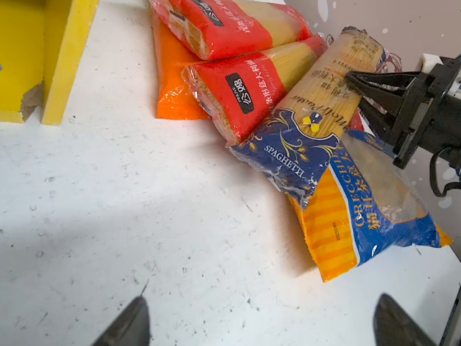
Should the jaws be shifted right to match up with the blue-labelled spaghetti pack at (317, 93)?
yes

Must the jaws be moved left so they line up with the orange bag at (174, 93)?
yes

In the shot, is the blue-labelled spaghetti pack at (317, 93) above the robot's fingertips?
yes

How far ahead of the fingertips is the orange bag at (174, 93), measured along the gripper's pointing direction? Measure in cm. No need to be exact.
23 cm

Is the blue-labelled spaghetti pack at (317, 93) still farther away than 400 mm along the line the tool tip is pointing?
no

